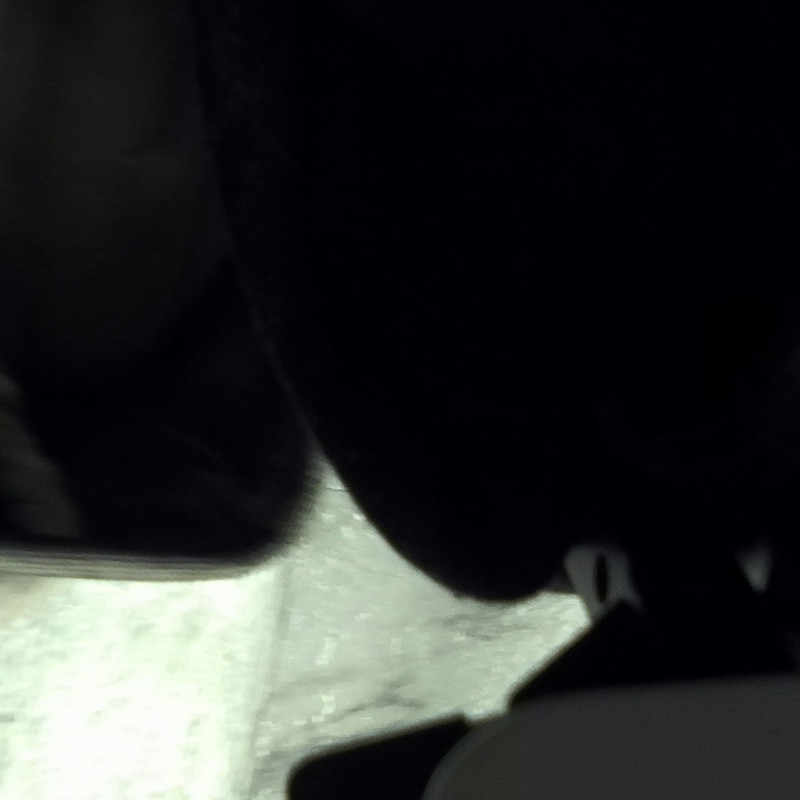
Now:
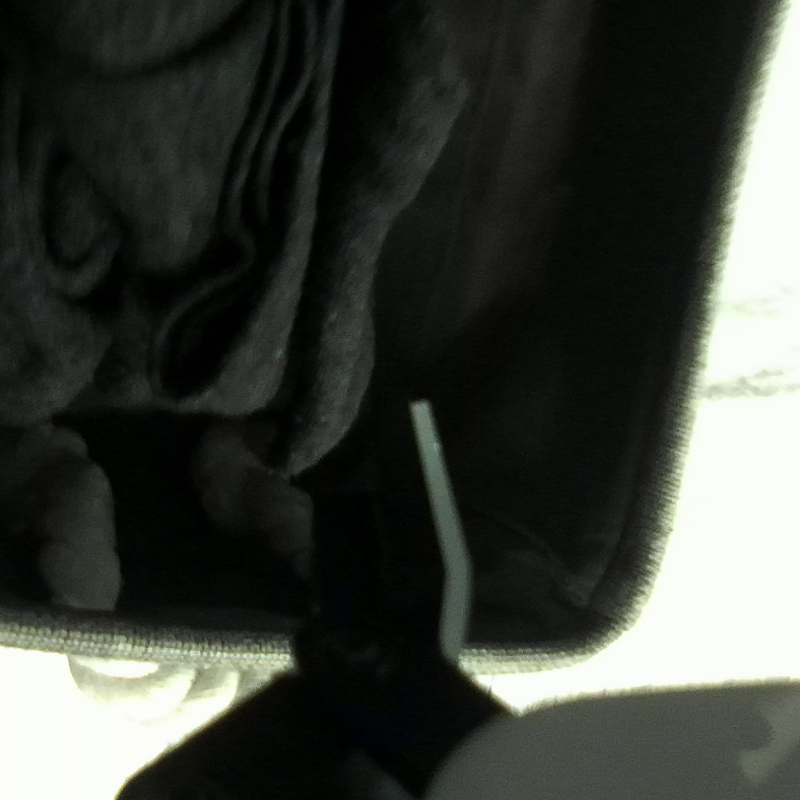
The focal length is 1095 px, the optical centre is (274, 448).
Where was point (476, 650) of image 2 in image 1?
[116, 555]
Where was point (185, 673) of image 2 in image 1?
out of view
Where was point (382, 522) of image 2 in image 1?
on the gripper
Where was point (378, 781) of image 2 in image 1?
on the gripper
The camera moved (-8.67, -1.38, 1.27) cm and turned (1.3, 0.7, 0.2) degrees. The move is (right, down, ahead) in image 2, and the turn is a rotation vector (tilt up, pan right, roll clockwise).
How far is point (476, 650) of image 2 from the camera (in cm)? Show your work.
Match in image 1: (116, 555)
Lens distortion: small
Corrected for the turn = (116, 555) rotated by (-1.3, -0.7, -0.2) degrees = (102, 581)
Parallax in x = 102 − 476 = -374 px
Pixels from centre = 102 − 274 = -172 px
Depth = (focal length × move right − pixels from centre × move ahead) / parallax = (1095 × (-8.67) − (-172) × 1.27) / (-374) = (-9493.65 − (-218.44)) / (-374) = -9275.21 / (-374) = 24.8 cm
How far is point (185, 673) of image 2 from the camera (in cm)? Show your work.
Match in image 1: out of view, so can't triangulate
Estimated depth ≈ 35.6 cm
